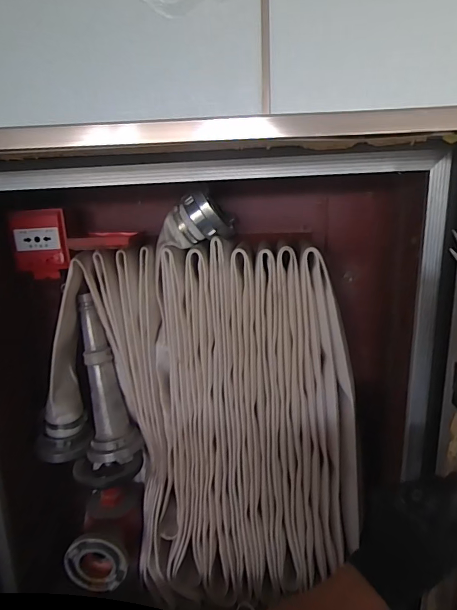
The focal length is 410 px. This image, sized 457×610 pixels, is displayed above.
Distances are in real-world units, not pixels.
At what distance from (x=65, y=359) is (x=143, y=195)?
0.31 m

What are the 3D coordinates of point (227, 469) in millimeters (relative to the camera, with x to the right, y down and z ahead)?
(-1, 278, 692)

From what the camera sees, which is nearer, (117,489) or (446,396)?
(446,396)

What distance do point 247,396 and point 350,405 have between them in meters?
0.17

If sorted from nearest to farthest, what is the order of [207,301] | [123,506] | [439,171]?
[439,171], [207,301], [123,506]

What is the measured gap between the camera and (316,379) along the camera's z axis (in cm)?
66.3

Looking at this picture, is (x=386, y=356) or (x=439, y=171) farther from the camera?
(x=386, y=356)

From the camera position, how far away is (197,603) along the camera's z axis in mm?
732

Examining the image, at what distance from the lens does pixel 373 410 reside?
0.71 m

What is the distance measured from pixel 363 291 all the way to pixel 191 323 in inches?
12.13

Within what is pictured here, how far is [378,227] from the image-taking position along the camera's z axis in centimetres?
68.2

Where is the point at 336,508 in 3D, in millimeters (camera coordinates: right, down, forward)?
(184, 347, 699)

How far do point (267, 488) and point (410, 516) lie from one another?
1.140ft

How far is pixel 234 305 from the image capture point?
25.03 inches

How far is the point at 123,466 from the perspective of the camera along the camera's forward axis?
695 millimetres

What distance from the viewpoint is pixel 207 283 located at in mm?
631

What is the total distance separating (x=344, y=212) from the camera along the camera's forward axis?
2.258 ft

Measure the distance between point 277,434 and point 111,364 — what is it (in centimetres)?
31.1

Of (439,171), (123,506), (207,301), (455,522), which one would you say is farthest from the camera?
(123,506)

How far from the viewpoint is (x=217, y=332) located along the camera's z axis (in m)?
0.65

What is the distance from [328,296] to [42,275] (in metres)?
0.47

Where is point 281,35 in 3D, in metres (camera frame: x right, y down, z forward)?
(0.043, -0.216, 0.327)

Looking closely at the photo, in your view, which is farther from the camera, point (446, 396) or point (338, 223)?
point (338, 223)
